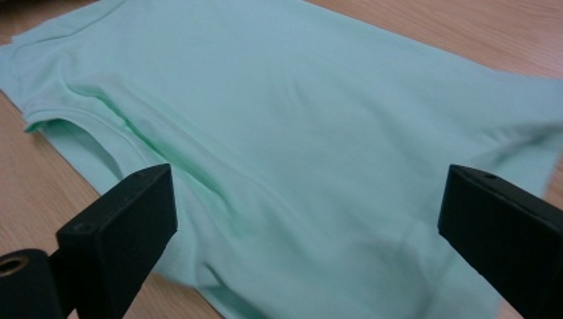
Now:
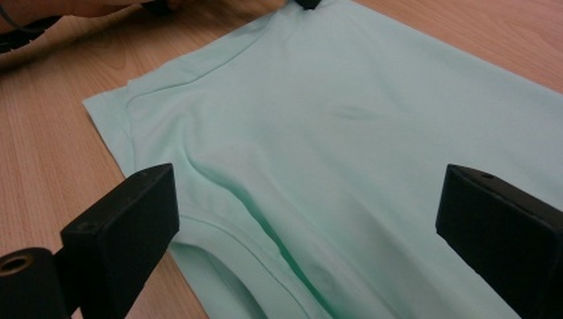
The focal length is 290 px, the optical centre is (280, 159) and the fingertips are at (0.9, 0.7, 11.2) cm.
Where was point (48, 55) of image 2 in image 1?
out of view
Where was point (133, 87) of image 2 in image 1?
[17, 40]
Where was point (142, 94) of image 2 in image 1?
[26, 45]
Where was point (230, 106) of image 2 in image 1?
[102, 48]
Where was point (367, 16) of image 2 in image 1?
out of view
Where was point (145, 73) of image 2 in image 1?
[28, 30]
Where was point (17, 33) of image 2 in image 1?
out of view
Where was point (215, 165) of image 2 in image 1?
[86, 84]
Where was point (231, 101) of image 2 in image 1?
[103, 44]
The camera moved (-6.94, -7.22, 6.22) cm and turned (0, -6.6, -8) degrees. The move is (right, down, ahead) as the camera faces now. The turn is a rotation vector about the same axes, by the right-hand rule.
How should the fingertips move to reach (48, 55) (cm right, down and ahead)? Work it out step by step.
Match in image 1: out of view, so can't triangulate
Estimated depth ≈ 22.6 cm
Right of the camera ≈ -18.3 cm
Down from the camera ≈ -8.2 cm
From the fingertips = (right, down, depth) - fingertips = (-18.3, -8.2, 22.6) - (0.9, 0.7, 11.2) = (-19.2, -8.9, 11.4) cm
Would closing now pinch that exact spot? no
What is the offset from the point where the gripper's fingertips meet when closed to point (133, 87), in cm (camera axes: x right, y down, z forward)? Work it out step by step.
Match in image 1: (17, 40)
Lens distortion: small
With the camera's turn undone = (17, 40) rotated by (0, 6.6, 8) degrees = (89, 20)
Shift in y = 20 - 87 = -67 px
Pixels from centre = 20 - 159 = -139 px
Depth = (focal length * move down - pixels from centre * move ahead) / shift = (290 * (-7.22) - (-139) * 6.22) / (-67) = (-2093.8 - (-864.58)) / (-67) = -1229.22 / (-67) = 18.3 cm
Right of the camera = (x - centre x) * depth / focal length = (133 - 280) * 18.3 / 290 = -9.3 cm
Down from the camera = (y - centre y) * depth / focal length = (87 - 159) * 18.3 / 290 = -4.5 cm
From the fingertips = (right, down, depth) - fingertips = (-9.3, -4.5, 18.3) - (0.9, 0.7, 11.2) = (-10.2, -5.2, 7.1) cm
Would closing now pinch that exact spot? no
